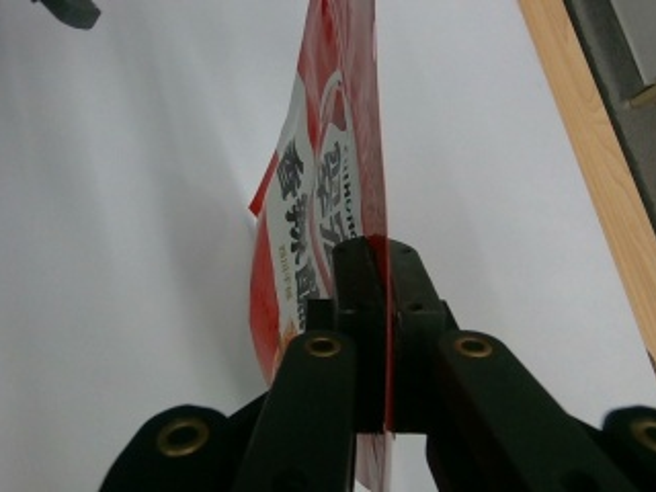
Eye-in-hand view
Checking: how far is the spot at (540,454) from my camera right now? approximately 4.9cm
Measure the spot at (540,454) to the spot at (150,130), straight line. approximately 31.3cm
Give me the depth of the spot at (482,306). approximately 34.5cm
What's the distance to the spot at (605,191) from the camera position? approximately 43.3cm
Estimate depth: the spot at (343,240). approximately 11.0cm
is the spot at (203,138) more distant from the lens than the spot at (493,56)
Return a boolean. false
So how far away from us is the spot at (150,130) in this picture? approximately 30.6cm
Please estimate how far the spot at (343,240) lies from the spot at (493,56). approximately 37.7cm
